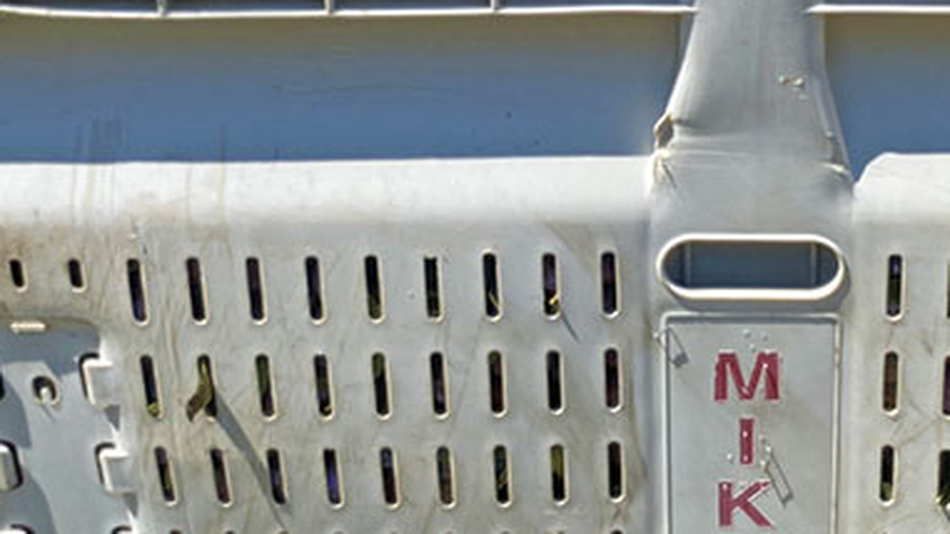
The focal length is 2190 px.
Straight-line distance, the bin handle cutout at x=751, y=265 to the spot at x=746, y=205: 0.04 meters.
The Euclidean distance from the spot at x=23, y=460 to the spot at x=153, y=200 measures 0.19 meters.
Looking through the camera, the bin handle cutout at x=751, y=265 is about 1.27 meters away.
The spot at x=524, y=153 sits 1.25 meters from the camera.
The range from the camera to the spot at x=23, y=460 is 1.30 meters.
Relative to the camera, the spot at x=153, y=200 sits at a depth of 1.25 meters.
